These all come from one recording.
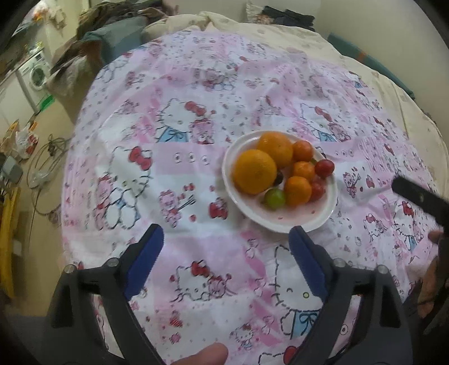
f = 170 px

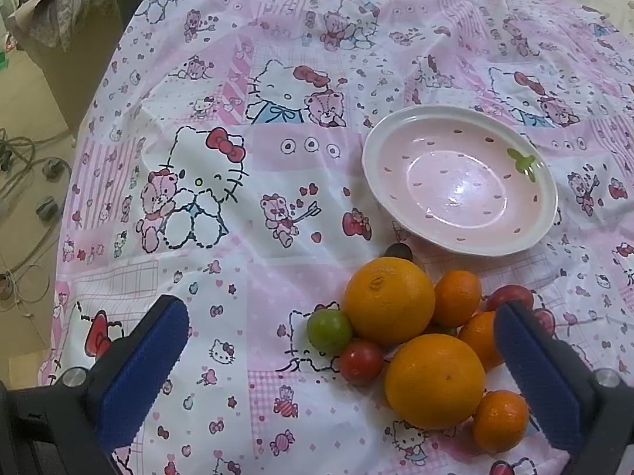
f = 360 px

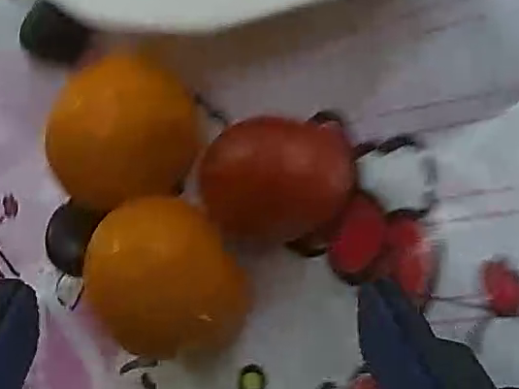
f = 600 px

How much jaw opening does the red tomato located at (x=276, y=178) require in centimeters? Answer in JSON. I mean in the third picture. {"answer_cm": 4}
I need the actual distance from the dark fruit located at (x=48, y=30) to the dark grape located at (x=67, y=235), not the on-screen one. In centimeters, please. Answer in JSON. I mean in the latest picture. {"answer_cm": 7}
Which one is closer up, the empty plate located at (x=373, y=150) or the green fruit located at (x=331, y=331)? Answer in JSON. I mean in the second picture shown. {"answer": "green fruit"}
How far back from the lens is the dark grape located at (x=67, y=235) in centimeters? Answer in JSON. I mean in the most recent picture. {"answer_cm": 17}
